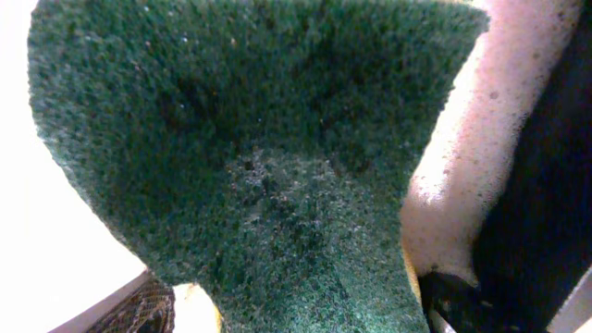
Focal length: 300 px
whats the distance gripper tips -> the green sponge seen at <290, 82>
The gap is 60mm.

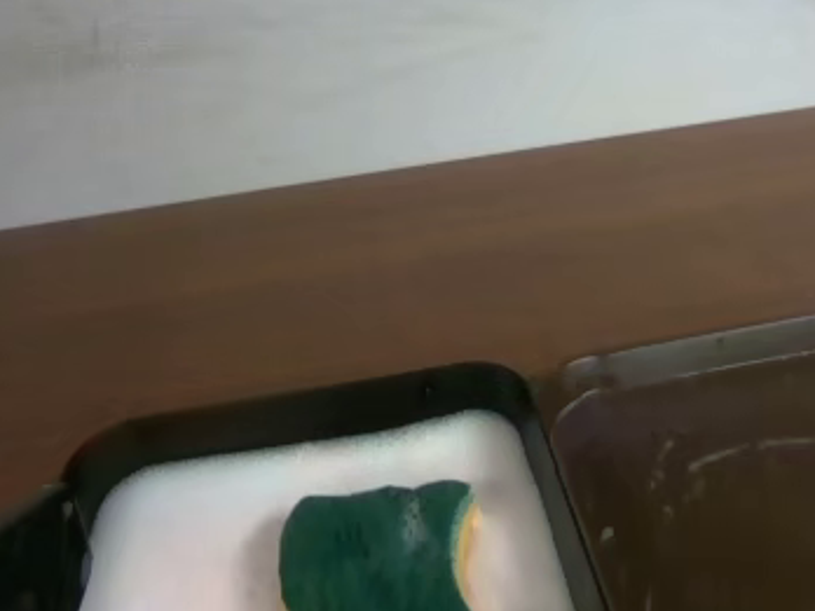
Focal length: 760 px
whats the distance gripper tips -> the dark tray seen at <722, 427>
The gap is 270mm.

